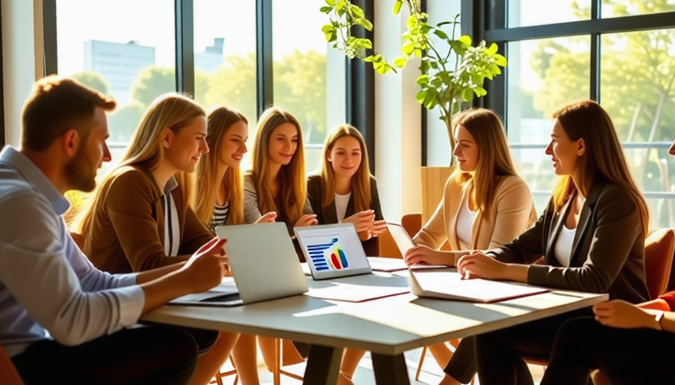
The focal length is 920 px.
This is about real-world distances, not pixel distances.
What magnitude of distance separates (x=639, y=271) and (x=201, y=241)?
150 centimetres

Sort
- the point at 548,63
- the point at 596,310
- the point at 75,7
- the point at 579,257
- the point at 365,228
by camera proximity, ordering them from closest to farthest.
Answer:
the point at 596,310 → the point at 579,257 → the point at 365,228 → the point at 75,7 → the point at 548,63

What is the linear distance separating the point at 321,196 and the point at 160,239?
3.70ft

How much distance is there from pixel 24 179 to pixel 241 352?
1394mm

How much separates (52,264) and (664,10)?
373 cm

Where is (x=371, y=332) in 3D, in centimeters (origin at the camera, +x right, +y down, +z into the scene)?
(7, 30, 193)

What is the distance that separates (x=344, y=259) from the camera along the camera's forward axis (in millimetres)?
2928

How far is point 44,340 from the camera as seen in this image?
2336 millimetres

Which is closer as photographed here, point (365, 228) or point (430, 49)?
point (365, 228)

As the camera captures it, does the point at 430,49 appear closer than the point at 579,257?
No

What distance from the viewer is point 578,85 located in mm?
5114

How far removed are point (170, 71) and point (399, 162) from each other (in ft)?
5.16

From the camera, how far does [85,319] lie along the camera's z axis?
2104 mm

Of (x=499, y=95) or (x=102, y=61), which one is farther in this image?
(x=499, y=95)

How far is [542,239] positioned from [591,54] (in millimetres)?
2159

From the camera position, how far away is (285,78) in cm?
549

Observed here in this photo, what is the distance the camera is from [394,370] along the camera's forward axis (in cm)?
212

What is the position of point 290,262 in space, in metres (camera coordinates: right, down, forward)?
(-0.13, 0.19, 2.52)

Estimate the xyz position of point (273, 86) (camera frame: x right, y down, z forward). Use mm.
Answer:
(-370, -622, 5405)

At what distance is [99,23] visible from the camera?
14.9 feet

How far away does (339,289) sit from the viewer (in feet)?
8.52

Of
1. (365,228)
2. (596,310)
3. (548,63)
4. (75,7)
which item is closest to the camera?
(596,310)

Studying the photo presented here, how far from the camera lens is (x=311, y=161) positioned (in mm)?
5637
